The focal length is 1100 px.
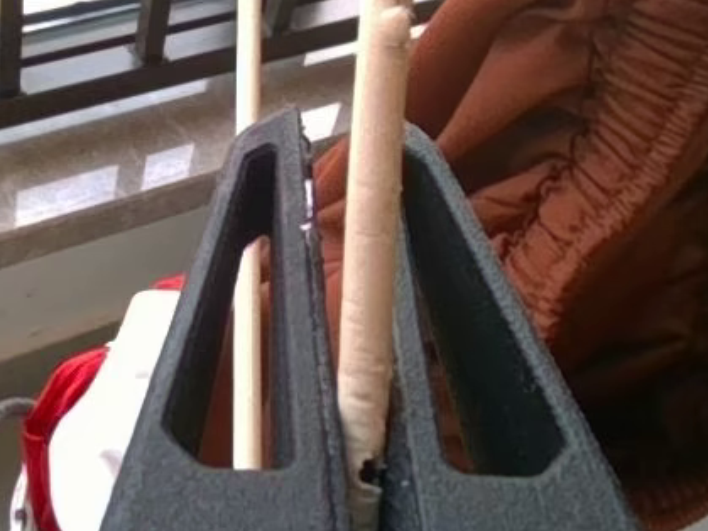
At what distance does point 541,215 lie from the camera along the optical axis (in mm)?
373

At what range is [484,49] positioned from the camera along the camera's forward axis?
1.244 feet

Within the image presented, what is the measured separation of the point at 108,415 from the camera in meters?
0.626

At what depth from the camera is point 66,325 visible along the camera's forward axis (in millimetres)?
1037

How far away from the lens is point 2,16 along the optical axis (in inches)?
30.65

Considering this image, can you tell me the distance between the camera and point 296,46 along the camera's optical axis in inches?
39.50

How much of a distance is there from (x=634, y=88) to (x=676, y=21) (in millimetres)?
25

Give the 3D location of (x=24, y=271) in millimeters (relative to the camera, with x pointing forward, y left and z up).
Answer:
(920, 282, -5)

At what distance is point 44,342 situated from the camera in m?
1.040

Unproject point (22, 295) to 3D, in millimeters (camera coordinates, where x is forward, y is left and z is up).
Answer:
(950, 293, -26)

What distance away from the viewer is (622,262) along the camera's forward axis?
1.277 feet

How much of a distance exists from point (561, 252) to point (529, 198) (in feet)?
0.074

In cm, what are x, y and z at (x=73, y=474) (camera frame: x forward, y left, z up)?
(62.0, 16.0, -11.9)

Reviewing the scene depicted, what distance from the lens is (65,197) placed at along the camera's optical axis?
2.921ft
